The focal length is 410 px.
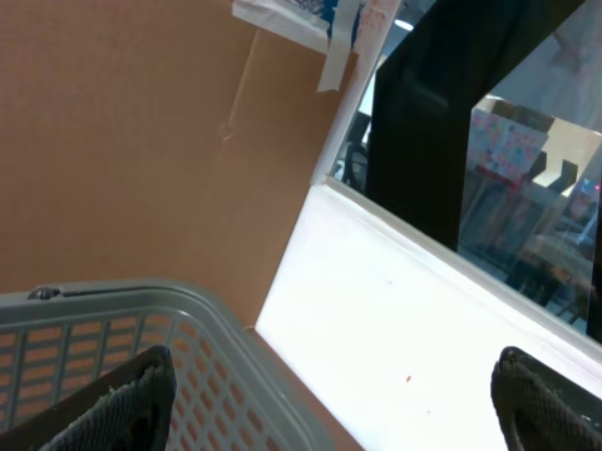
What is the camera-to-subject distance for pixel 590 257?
518 millimetres

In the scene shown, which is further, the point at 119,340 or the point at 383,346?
the point at 383,346

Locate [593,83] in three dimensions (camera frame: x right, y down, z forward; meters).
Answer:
(0.393, -0.192, 0.514)

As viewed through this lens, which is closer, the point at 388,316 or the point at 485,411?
the point at 485,411

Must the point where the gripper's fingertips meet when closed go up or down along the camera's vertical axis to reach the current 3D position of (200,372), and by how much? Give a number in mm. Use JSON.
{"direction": "down", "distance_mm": 129}

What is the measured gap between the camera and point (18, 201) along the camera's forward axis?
0.48 m

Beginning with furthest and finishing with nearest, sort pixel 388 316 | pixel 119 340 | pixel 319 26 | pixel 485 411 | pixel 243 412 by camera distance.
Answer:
pixel 388 316 > pixel 319 26 > pixel 485 411 > pixel 119 340 > pixel 243 412

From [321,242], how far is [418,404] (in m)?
0.33

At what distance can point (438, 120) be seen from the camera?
665 mm

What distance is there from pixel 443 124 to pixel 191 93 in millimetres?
395

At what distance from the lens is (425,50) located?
0.68 m

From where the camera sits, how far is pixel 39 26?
41.7 cm

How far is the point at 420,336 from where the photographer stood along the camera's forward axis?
2.112 ft

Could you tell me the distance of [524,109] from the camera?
57.4 centimetres

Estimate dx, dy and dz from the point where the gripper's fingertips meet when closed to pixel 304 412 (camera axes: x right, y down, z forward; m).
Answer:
(-0.003, 0.134, 0.268)

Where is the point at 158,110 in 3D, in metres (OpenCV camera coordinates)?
(-0.180, -0.147, 0.533)

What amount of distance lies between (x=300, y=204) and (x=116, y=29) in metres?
0.44

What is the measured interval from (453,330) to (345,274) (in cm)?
21.6

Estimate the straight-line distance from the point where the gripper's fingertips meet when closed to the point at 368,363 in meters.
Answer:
0.66

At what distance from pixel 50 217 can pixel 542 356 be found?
658mm

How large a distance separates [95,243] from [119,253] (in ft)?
0.13

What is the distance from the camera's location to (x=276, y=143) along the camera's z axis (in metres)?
0.69

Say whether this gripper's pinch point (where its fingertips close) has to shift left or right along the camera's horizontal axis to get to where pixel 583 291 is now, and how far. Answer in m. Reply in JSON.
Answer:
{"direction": "right", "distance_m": 0.378}

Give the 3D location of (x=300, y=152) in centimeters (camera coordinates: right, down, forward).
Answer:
(0.0, -13.1, 73.3)

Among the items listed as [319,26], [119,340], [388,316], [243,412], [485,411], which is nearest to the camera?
[243,412]

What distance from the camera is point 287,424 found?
0.36m

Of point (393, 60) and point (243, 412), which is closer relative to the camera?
point (243, 412)
